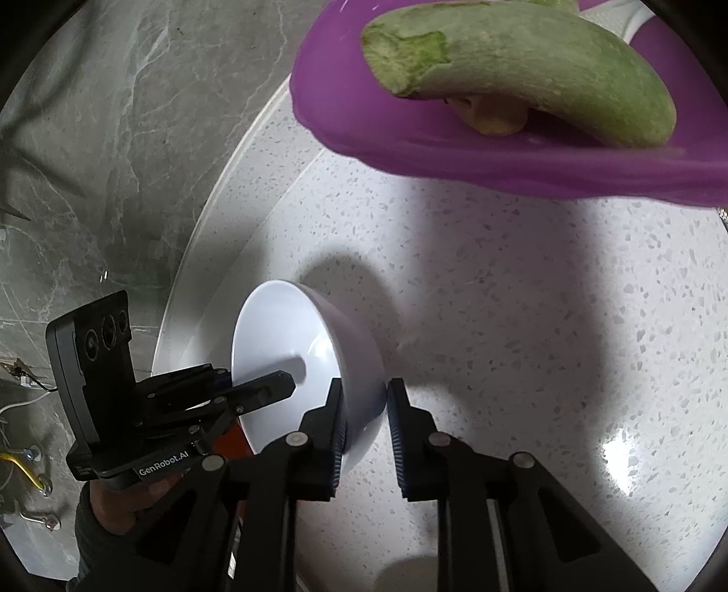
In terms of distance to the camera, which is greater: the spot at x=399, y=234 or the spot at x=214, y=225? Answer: The spot at x=214, y=225
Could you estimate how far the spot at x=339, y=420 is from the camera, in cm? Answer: 8.9 centimetres
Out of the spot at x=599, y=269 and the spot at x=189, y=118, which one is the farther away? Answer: The spot at x=189, y=118
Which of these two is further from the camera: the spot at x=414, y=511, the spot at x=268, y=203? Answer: The spot at x=268, y=203
